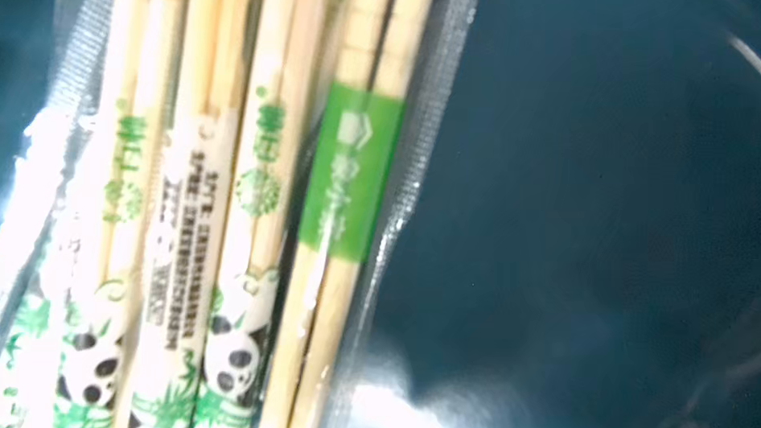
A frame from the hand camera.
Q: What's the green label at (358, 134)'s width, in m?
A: 0.012 m.
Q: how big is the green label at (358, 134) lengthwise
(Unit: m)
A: 0.026 m.
